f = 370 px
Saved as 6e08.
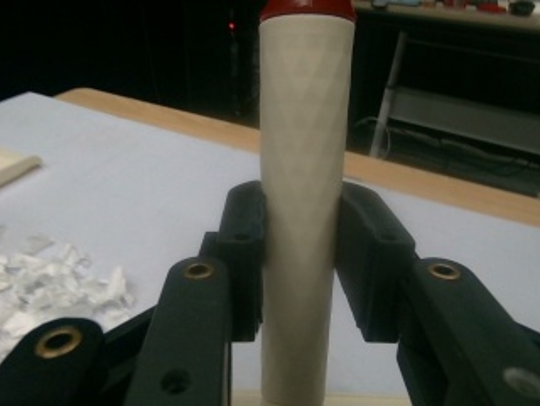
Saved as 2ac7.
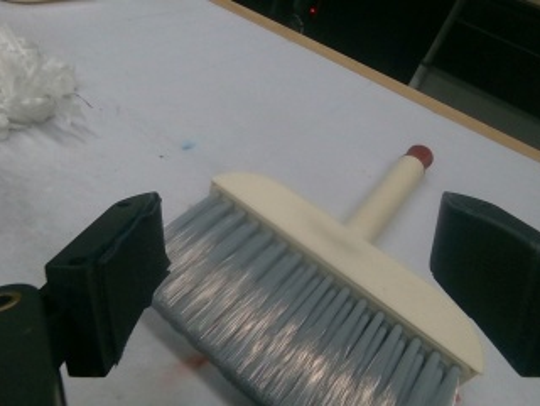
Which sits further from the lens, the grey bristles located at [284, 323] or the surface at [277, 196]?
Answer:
surface at [277, 196]
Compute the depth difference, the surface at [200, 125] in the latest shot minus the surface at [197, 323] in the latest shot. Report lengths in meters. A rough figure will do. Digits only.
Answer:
0.13
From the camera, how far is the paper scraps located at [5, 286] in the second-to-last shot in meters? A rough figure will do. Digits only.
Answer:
0.28
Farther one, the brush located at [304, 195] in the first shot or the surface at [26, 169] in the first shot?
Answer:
surface at [26, 169] in the first shot
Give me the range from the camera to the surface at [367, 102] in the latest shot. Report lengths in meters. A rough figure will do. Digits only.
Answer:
0.39
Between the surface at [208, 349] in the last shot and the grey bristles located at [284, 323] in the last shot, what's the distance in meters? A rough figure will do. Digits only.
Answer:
0.03
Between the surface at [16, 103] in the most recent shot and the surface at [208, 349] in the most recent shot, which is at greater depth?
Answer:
surface at [16, 103] in the most recent shot
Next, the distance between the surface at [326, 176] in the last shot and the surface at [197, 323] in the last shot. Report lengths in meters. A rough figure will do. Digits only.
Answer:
0.16
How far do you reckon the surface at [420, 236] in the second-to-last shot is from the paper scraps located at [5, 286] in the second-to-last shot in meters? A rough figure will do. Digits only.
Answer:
0.36
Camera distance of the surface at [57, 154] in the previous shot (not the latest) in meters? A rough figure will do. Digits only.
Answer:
0.45
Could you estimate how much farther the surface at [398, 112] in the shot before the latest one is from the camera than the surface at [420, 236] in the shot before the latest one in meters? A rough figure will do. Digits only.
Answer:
1.25
